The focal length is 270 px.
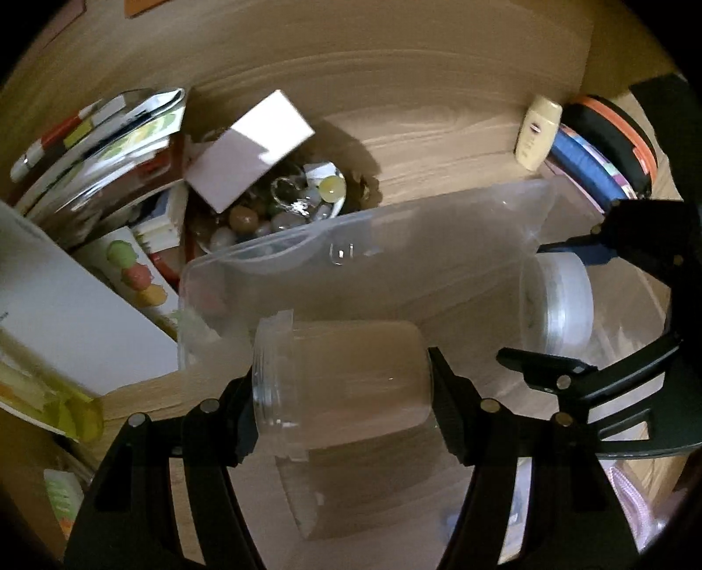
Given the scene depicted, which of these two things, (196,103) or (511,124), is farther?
(511,124)

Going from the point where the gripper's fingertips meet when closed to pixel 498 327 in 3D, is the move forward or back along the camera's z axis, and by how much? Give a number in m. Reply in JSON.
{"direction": "forward", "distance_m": 0.036}

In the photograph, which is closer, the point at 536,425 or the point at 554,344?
the point at 536,425

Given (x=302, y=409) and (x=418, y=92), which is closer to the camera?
(x=302, y=409)

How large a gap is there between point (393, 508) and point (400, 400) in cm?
8.9

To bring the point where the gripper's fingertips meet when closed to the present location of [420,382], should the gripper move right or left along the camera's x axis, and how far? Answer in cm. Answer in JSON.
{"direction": "right", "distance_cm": 2.6}

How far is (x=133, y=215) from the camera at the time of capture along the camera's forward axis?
9.4 cm

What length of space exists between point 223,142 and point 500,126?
1.009 feet

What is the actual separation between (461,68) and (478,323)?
0.768 ft

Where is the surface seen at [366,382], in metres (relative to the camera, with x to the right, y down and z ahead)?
(0.005, 0.033, 0.085)

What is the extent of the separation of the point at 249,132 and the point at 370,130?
132 millimetres

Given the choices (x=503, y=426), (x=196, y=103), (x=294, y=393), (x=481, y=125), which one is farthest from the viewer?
(x=481, y=125)

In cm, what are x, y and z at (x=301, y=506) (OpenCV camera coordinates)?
(-2.8, 12.7, 11.3)

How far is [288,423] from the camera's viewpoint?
77 mm

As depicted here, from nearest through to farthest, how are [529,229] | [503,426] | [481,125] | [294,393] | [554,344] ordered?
[503,426]
[294,393]
[554,344]
[529,229]
[481,125]

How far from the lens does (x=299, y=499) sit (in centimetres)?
11.5

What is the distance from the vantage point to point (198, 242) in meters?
0.145

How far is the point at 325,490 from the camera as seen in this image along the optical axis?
118mm

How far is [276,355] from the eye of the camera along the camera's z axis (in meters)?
0.086

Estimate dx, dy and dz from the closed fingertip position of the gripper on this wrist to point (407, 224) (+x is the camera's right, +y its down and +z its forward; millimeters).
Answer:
(30, -66, 7)

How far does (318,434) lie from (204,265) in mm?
92

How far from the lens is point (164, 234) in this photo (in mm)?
105

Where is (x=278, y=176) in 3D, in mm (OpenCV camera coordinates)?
(-46, -68, 157)

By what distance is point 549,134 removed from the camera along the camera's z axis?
0.702 feet

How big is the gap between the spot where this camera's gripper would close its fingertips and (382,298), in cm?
6.0

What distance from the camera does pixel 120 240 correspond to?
9.0 centimetres

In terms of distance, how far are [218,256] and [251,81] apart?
133mm
